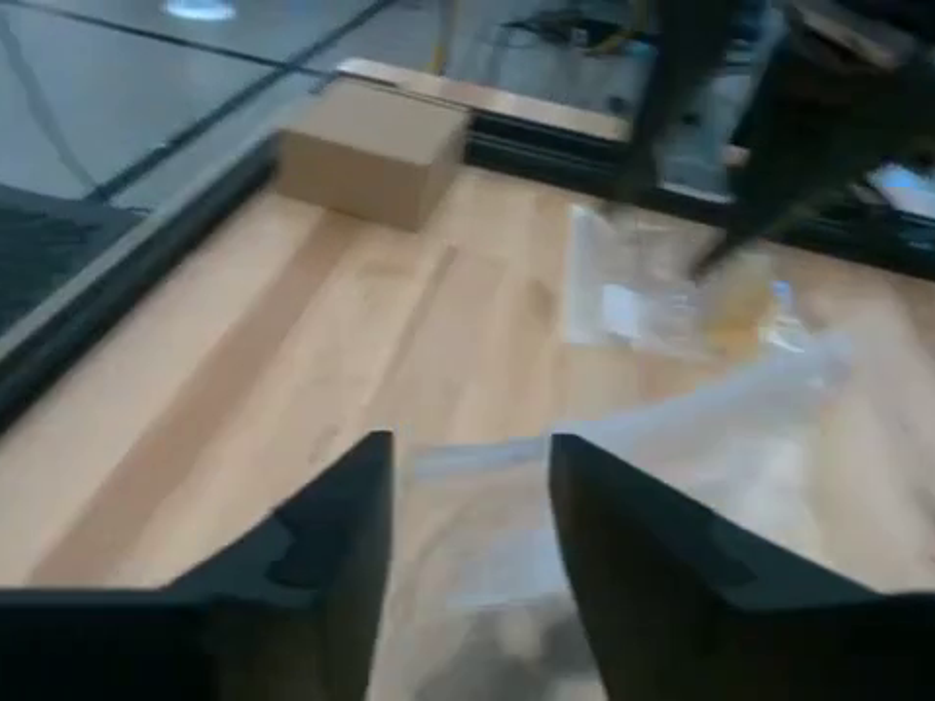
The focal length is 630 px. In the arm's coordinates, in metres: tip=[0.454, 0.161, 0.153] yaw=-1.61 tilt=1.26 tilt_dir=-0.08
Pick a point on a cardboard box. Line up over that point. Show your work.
Cardboard box: pixel (373, 150)
Spot straight below the gripper: below the picture
Offset right in the picture ≈ -0.034 m
Offset up in the picture ≈ 0.327 m
Picture right, in the arm's axes = (cos(yaw), sin(yaw)) = (cos(-1.61), sin(-1.61)) = (-0.039, -0.999)
Picture up, in the arm's axes = (-sin(yaw), cos(yaw)) = (0.999, -0.039)
Move = offset right * picture right + offset up * picture up = -0.034 * (-0.039, -0.999) + 0.327 * (0.999, -0.039) = (0.328, 0.021) m
Goal = tip + move = (0.454, 0.161) + (0.328, 0.021) = (0.782, 0.182) m
Length of the move = sqrt(0.328^2 + 0.021^2) = 0.329 m
Lined up to begin with (within 0.02 m)? 0.329 >= 0.02, so no
